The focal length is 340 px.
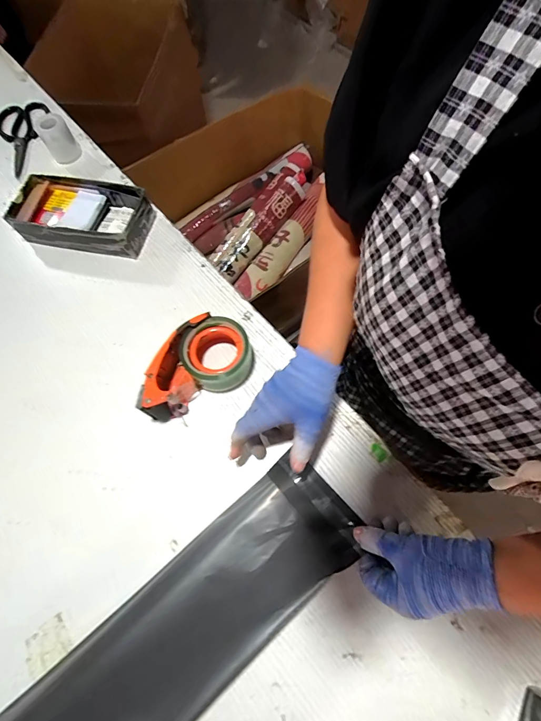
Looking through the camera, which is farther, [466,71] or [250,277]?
[250,277]

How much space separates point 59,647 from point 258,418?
331 millimetres

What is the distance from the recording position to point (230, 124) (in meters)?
1.071

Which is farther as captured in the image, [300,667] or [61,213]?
[61,213]

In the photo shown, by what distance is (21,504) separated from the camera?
44.1 centimetres

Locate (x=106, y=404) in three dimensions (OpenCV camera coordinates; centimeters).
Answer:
(-23.4, 6.3, 48.7)

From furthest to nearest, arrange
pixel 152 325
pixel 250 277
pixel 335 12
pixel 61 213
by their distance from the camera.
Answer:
pixel 335 12, pixel 250 277, pixel 61 213, pixel 152 325

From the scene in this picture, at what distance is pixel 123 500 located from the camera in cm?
43.7

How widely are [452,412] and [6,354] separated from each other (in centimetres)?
59.5

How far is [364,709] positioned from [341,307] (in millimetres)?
415

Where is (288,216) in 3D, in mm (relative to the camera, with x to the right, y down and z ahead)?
(56, -459, 1090)

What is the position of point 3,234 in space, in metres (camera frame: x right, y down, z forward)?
(-0.475, -0.224, 0.608)

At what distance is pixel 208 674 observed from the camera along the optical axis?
31.6 cm

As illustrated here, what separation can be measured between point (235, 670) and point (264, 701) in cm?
7.1

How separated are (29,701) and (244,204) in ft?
4.081

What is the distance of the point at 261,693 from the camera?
355 mm

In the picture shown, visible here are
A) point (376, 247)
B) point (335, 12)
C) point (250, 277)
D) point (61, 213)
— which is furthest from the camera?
point (335, 12)

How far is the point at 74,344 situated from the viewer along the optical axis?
51.6 centimetres

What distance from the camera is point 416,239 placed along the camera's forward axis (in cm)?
21.4

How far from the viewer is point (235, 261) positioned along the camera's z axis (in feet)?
3.504

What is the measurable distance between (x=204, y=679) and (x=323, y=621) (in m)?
0.133

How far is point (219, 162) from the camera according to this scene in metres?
1.124
